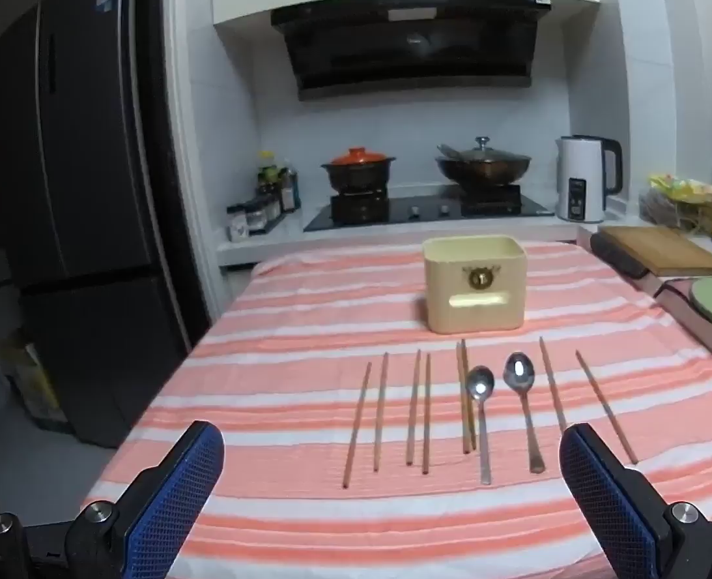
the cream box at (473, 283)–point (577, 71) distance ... 1.212 m
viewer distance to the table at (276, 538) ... 0.312 m
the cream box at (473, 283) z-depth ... 0.596 m
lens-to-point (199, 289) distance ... 1.099 m
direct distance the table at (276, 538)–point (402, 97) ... 1.509 m
